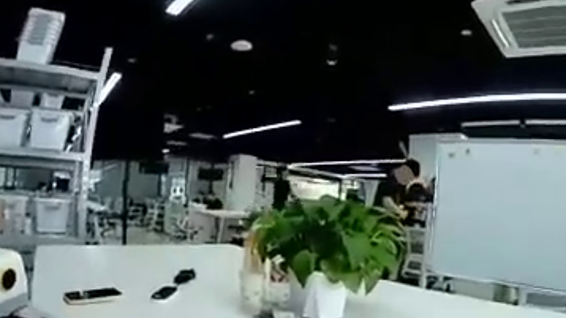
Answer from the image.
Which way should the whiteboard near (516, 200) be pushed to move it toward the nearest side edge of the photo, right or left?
Right.
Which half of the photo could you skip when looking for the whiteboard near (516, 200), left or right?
Left.
